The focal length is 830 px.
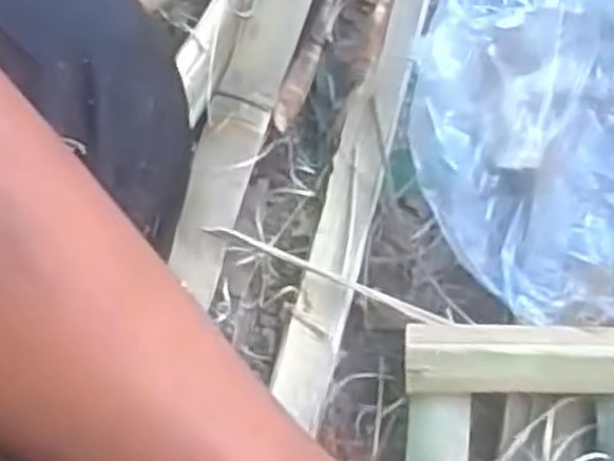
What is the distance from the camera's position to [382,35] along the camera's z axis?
0.456 metres

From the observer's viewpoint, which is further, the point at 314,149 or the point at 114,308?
the point at 314,149

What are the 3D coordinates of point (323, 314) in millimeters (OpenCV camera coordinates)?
(8, 41, 408)

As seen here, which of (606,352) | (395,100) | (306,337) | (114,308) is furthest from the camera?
(395,100)

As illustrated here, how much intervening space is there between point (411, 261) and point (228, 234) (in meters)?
0.095

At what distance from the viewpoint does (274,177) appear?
0.448 m

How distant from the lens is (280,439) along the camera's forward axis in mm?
269

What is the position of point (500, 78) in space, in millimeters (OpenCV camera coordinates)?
(94, -74, 402)

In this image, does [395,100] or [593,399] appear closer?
[593,399]

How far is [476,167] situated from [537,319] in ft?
0.265

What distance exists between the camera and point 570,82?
0.422m

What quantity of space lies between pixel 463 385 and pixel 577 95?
0.540ft

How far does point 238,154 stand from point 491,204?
0.132m

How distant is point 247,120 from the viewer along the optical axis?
0.443 meters

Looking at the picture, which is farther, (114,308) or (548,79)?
(548,79)

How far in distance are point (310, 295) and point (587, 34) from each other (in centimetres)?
19.2

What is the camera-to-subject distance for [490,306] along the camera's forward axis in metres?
0.416

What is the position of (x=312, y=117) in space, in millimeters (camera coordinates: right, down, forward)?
(4, -63, 465)

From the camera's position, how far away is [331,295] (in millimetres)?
414

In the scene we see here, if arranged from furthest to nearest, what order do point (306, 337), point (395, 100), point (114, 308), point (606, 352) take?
point (395, 100) → point (306, 337) → point (606, 352) → point (114, 308)

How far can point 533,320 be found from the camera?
1.254ft

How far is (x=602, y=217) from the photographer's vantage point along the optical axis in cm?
39.0

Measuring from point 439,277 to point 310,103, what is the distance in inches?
4.83
